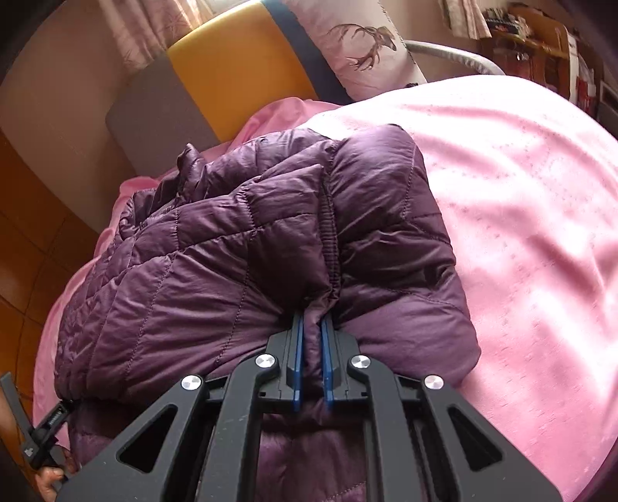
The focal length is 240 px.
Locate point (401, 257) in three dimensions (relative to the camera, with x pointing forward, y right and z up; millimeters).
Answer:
(104, 43, 1)

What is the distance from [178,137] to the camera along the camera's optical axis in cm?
70.7

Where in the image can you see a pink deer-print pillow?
(359,46)

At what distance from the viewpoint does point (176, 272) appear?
12.9 centimetres

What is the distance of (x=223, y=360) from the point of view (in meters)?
0.106

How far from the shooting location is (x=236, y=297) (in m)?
0.120

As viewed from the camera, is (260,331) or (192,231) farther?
(192,231)

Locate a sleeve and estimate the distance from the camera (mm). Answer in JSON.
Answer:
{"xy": [232, 262], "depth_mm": 124}

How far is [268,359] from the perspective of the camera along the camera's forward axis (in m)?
0.078

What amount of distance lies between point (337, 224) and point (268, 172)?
6.7 centimetres

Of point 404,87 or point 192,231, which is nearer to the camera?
point 192,231

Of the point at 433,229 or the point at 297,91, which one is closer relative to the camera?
the point at 433,229

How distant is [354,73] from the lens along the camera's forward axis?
1.892 ft

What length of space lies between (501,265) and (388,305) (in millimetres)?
79

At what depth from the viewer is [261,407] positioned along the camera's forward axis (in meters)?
0.064

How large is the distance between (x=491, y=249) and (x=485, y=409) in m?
0.092

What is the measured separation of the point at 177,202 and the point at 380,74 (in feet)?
2.392

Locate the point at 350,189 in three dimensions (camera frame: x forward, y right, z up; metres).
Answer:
(0.121, 0.022, 0.037)

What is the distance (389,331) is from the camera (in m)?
0.093
